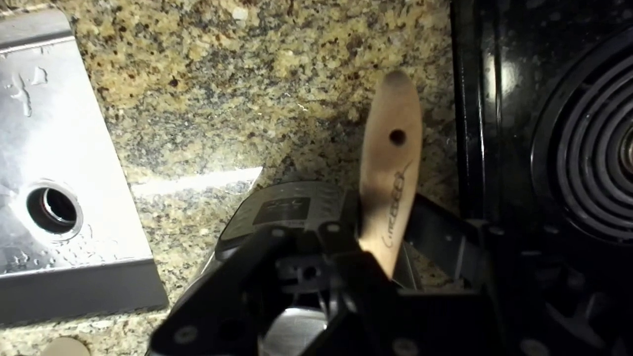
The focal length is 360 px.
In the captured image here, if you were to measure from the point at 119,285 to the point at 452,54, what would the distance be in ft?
1.94

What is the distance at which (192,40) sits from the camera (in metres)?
0.38

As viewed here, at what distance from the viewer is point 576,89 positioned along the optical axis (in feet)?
1.11

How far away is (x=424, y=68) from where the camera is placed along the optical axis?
15.11 inches

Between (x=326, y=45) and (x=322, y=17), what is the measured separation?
0.03 metres

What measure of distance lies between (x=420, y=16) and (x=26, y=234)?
0.73m

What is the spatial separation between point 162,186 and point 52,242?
0.37 m

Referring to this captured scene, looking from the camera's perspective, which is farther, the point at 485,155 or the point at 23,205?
the point at 23,205

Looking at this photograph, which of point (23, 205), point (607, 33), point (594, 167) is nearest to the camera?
point (607, 33)

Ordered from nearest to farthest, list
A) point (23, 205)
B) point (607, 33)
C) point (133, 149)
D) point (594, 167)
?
point (607, 33), point (594, 167), point (133, 149), point (23, 205)

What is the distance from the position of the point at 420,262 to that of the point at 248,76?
1.009 feet

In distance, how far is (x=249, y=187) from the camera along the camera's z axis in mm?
435

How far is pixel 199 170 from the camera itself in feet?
1.41

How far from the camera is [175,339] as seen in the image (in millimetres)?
80

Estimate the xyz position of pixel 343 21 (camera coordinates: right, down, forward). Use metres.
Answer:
(0.025, -0.161, 0.371)

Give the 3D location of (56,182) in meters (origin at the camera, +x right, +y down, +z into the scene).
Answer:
(-0.441, 0.006, 0.610)

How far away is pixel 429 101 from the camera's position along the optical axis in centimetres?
39.5

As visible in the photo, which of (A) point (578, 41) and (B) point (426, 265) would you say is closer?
(A) point (578, 41)

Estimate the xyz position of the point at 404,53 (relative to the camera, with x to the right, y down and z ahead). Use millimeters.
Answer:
(90, -131, 379)

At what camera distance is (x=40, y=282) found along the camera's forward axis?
2.101 ft

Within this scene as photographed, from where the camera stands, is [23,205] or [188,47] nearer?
[188,47]

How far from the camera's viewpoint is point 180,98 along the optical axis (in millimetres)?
404

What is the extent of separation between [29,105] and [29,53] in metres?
0.08
